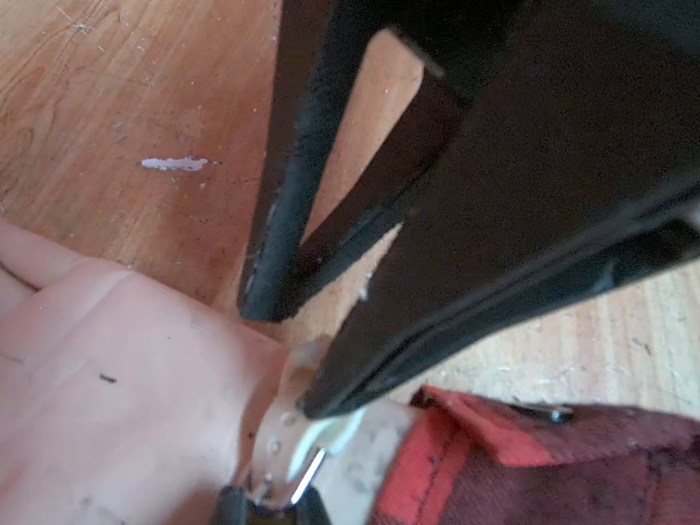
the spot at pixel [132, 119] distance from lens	20 centimetres
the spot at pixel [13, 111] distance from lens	19 centimetres
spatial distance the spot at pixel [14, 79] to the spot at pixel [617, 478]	26 centimetres
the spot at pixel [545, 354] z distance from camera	18 centimetres
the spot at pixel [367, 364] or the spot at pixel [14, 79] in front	The spot at pixel [367, 364]
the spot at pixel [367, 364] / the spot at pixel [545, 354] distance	12 centimetres
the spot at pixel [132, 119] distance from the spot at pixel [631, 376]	22 centimetres
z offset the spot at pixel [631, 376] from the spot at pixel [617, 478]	8 centimetres
